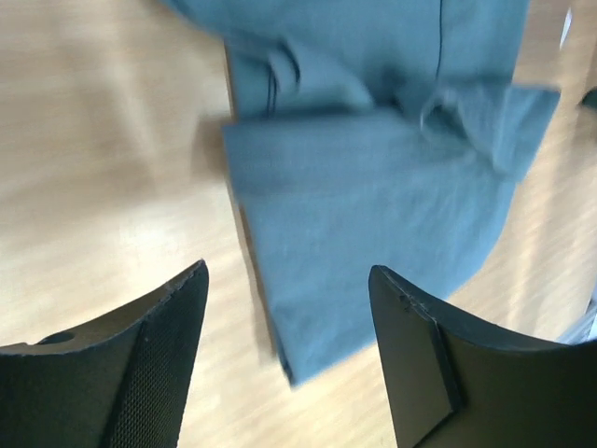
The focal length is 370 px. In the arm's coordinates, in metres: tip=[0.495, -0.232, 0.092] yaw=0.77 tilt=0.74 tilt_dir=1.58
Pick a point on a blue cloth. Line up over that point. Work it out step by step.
Blue cloth: pixel (384, 144)
Going straight down, the gripper lands at: (225, 220)
Error right in the image ≈ 0.089 m
Error up in the image ≈ 0.039 m
Image right, in the arm's axes = (cos(yaw), sin(yaw)) = (cos(0.77), sin(0.77)) = (0.718, 0.696)
Image up, in the arm's axes = (-sin(yaw), cos(yaw)) = (-0.696, 0.718)
Move = error right × image right + error up × image up = 0.089 × (0.718, 0.696) + 0.039 × (-0.696, 0.718) = (0.037, 0.090) m
Goal = tip + move = (0.495, -0.232) + (0.037, 0.090) = (0.532, -0.142) m
Length of the move = √(0.037² + 0.090²) = 0.097 m
Lined up already (within 0.02 m)? 0.097 ≥ 0.02, so no
